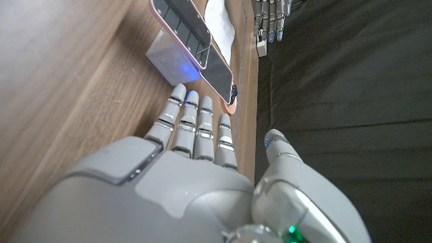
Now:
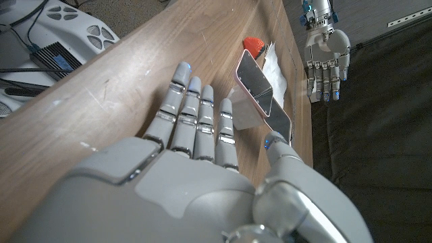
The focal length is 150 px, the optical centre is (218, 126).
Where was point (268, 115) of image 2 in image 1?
[204, 66]
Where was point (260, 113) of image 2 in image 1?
[194, 64]
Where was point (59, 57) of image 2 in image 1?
out of view
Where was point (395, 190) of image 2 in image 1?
[312, 131]
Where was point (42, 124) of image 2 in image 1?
out of view
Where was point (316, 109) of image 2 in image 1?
[263, 63]
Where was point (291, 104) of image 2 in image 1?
[238, 57]
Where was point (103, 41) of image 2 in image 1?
out of view
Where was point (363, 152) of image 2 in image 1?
[295, 102]
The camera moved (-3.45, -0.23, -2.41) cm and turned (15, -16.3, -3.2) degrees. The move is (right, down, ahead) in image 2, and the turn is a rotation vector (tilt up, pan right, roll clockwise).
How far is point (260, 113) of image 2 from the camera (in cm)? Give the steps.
Same point in image 1: (194, 64)
Lens distortion: small, but non-square pixels can throw off triangulation
Estimated depth ≈ 21.2 cm
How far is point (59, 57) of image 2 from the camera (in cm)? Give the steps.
Same point in image 1: out of view, so can't triangulate
Estimated depth ≈ 55.5 cm
